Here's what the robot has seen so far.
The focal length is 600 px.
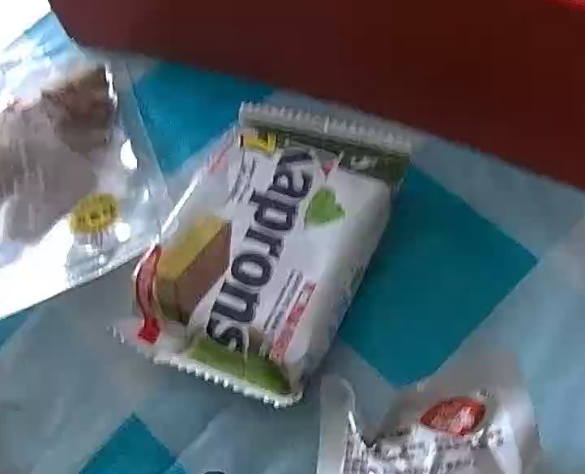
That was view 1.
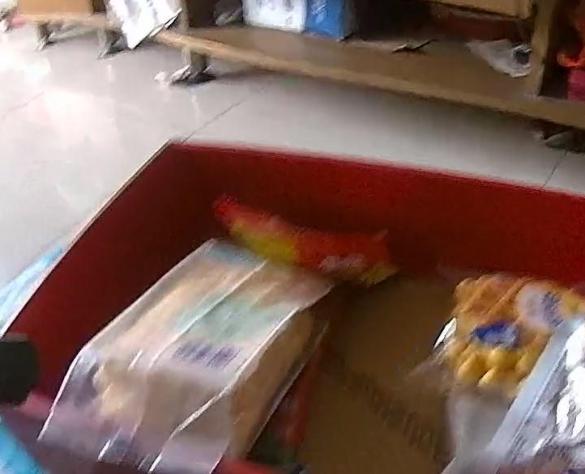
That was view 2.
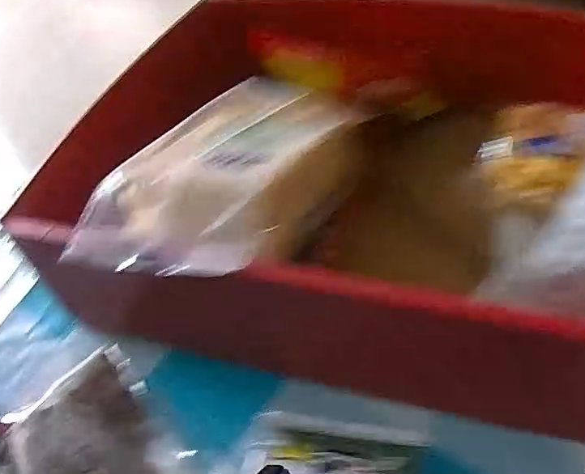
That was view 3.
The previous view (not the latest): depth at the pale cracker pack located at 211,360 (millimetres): 207
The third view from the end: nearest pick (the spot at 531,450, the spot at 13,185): spot at 531,450
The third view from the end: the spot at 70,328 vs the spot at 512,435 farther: spot at 70,328
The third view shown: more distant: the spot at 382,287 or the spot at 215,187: spot at 215,187
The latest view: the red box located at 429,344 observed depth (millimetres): 176
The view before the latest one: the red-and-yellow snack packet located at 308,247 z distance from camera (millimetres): 277
